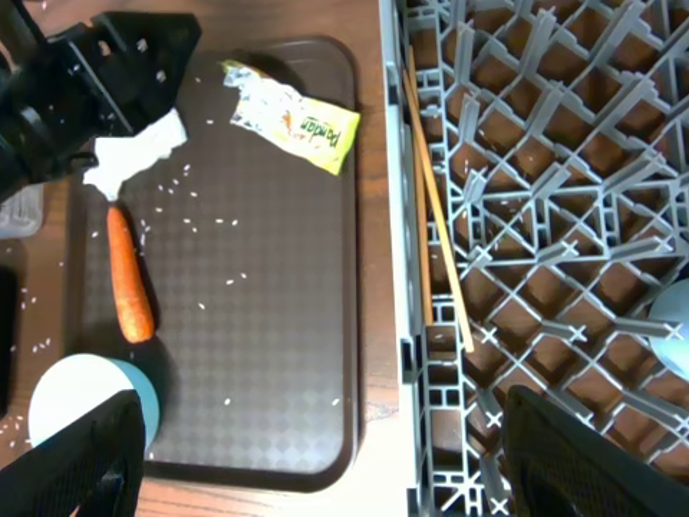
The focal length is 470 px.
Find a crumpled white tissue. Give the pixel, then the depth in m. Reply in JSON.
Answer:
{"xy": [139, 150], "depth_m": 0.456}

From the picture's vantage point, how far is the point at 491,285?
385 mm

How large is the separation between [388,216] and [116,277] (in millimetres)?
264

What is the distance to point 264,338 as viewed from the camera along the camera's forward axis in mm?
425

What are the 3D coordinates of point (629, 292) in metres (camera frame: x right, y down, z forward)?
(0.219, 0.026, 0.367)

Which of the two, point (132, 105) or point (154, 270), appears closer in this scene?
point (132, 105)

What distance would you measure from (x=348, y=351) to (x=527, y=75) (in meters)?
0.277

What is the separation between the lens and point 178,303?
1.459 feet

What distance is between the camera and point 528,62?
0.376 metres

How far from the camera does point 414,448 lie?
298 millimetres

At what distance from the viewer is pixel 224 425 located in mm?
424

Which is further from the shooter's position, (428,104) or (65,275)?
(65,275)

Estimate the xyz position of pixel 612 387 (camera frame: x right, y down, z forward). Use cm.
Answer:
(20.3, 9.8, 36.1)

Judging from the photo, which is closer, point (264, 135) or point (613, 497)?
point (613, 497)

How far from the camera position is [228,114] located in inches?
17.81

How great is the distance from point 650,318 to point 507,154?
0.161m

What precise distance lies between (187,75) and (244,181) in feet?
0.434

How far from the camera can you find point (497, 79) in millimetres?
402
